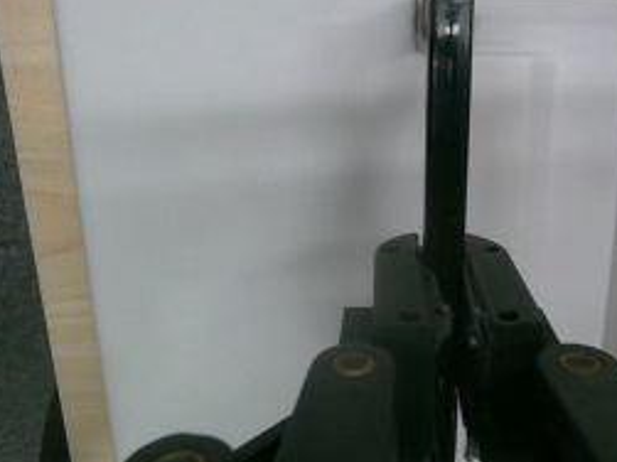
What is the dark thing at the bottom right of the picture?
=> It is a black robot gripper with jointed fingers.
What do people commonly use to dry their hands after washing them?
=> A towel
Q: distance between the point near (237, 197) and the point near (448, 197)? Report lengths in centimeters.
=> 8.6
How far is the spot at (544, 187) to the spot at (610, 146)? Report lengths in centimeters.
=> 2.3
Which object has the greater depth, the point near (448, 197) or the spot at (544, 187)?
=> spot at (544, 187)
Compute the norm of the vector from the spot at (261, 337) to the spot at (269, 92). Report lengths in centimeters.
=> 7.6
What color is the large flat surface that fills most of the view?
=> White or pale grey
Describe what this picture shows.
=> A black gripper is closed around or lined up with a thin, shiny black bar in front of a plain pale surface, with a strip of light wood along the left side.
